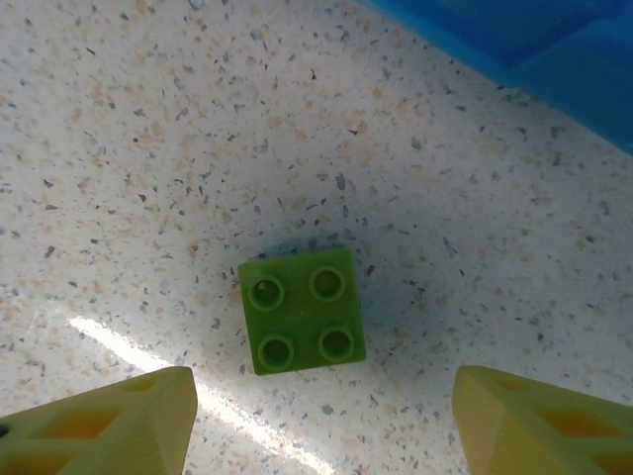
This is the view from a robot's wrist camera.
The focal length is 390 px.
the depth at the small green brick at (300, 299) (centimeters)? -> Roughly 10.5 centimeters from the viewpoint.
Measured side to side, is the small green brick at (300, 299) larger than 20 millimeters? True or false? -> true
